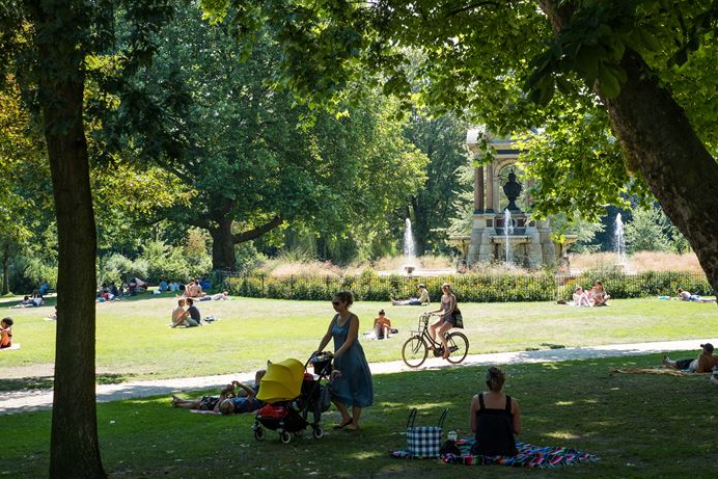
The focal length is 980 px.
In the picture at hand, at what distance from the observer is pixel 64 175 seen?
8805 millimetres

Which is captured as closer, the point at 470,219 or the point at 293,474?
the point at 293,474

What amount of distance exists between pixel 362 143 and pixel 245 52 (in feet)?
127

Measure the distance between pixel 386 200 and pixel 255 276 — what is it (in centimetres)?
1446

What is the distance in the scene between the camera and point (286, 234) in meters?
64.8

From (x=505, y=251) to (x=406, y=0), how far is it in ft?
103

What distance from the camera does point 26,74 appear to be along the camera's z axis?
30.0 ft

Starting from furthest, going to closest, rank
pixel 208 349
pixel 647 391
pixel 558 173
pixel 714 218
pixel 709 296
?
1. pixel 709 296
2. pixel 208 349
3. pixel 558 173
4. pixel 647 391
5. pixel 714 218

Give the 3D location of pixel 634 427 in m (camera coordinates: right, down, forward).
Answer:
(3.17, 2.16, 11.30)

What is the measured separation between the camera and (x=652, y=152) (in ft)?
26.1

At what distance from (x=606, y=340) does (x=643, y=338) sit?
99 cm

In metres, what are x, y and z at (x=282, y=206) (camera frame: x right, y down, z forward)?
(-3.80, -1.65, 48.96)

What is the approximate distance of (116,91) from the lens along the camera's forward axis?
916cm

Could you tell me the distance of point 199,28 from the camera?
160 feet

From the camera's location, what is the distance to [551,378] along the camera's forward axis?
16883 millimetres

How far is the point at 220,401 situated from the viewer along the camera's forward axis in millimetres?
14106

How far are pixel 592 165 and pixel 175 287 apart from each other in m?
36.9

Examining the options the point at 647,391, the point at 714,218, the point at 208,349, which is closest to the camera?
the point at 714,218

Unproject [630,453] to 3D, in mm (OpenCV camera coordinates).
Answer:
(2669, 2102, 9652)

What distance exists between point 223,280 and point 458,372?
33113 millimetres

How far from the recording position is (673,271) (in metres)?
38.7

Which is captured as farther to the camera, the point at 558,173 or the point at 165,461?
the point at 558,173
